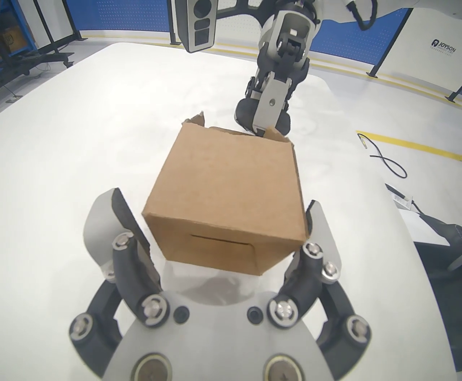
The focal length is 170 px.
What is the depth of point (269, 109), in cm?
15.6
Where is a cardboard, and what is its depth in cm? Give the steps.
Pixel: (225, 204)
Edge pixels: (156, 180), (304, 213)
Size in the image = sqrt((304 - 156)^2 + (213 - 180)^2) = 152 px
Real size: about 8.3 cm
Distance = focal length * real size / size in the image = 170 * 8.3 / 152 = 9.3 cm
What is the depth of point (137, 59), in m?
0.394
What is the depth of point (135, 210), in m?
0.170
